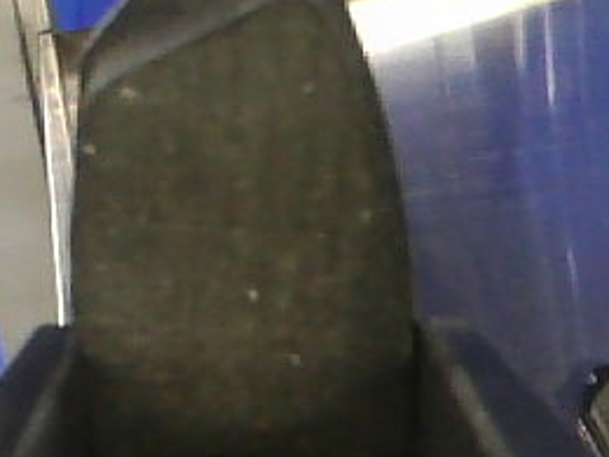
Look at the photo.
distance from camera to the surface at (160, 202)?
4 inches.
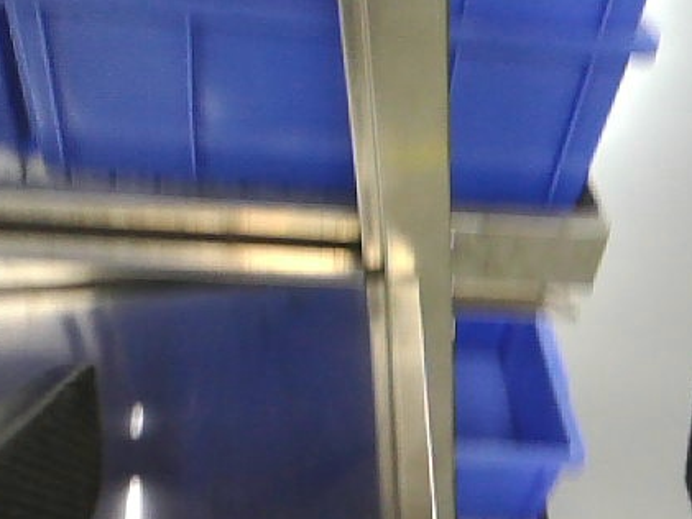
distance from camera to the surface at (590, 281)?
27 inches.
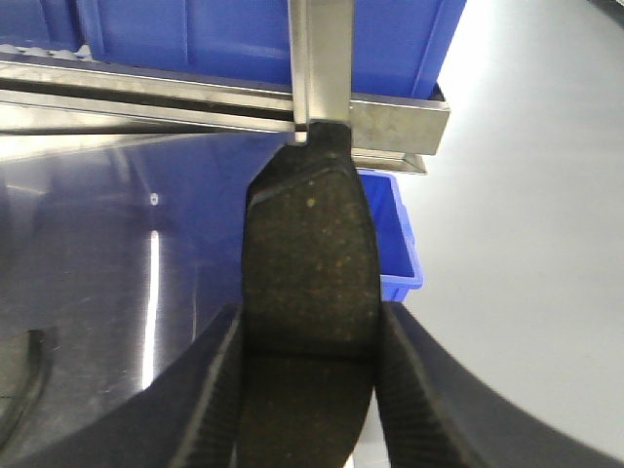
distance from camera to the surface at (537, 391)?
50 inches.
